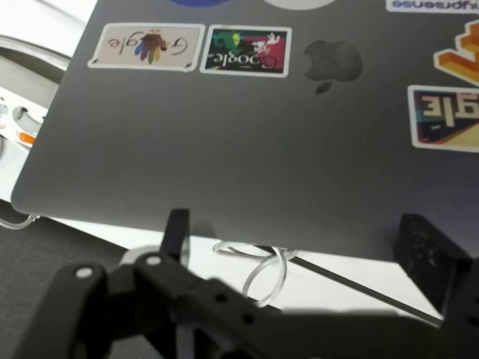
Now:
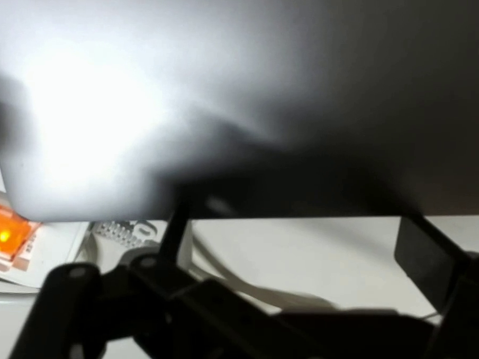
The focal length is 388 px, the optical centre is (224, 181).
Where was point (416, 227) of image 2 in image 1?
on the gripper
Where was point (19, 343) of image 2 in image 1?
on the gripper
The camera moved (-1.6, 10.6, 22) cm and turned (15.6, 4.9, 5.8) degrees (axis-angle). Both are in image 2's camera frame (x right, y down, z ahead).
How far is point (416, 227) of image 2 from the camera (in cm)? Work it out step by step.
Match in image 1: it moves with the camera, so can't triangulate
Depth: about 14.5 cm
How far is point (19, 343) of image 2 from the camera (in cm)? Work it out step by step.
Match in image 1: it moves with the camera, so can't triangulate
Depth: about 8.2 cm
